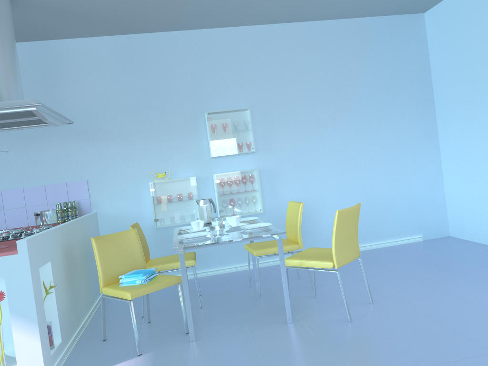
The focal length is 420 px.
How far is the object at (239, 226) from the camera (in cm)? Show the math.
Edge pixels: (225, 227), (250, 223)
True size: about 19.2 cm
Size in pixels = sqrt((250 - 225)^2 + (227 - 223)^2) = 25 px
Distance = focal length * true size / size in pixels = 420 * 19.2 / 25 = 322.6 cm
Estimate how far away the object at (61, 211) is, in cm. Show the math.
Edge pixels: (59, 202), (62, 223)
True size: about 18.9 cm
Size in pixels = sqrt((62 - 59)^2 + (223 - 202)^2) = 21 px
Distance = focal length * true size / size in pixels = 420 * 18.9 / 21 = 378.0 cm
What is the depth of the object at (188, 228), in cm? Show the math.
Edge pixels: (176, 227), (203, 230)
True size: about 22.4 cm
Size in pixels = sqrt((203 - 176)^2 + (230 - 227)^2) = 27 px
Distance = focal length * true size / size in pixels = 420 * 22.4 / 27 = 348.4 cm
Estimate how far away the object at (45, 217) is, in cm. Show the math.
Edge pixels: (34, 219), (57, 216)
True size: about 17.4 cm
Size in pixels = sqrt((57 - 34)^2 + (219 - 216)^2) = 23 px
Distance = focal length * true size / size in pixels = 420 * 17.4 / 23 = 317.7 cm
